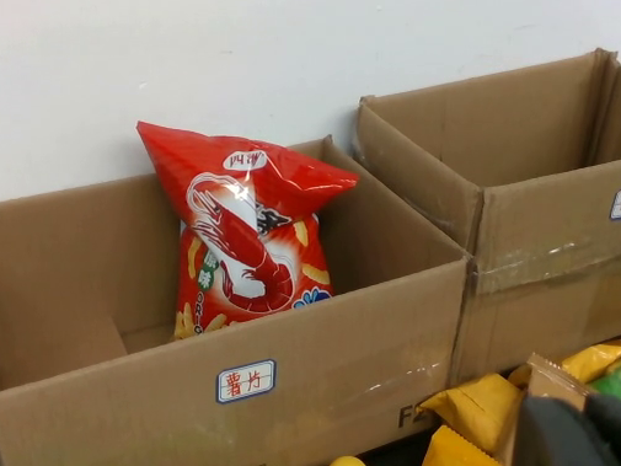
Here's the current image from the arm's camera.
> Let me know the depth of the box at pixel (116,429).
That's 396 millimetres.
> Please estimate how far the bag at pixel (246,235) lies from the box at pixel (116,429).
176 millimetres
> Quick one: depth of the bag at pixel (246,235)?
I'd say 523 millimetres.
> Measure how far point (167,219) and point (459,187) are from each other.
Somewhere around 234 millimetres.
> the depth at point (520,102)?
That's 728 millimetres.
> From this vantage point, how far off is point (620,230)?
Roughly 573 millimetres.
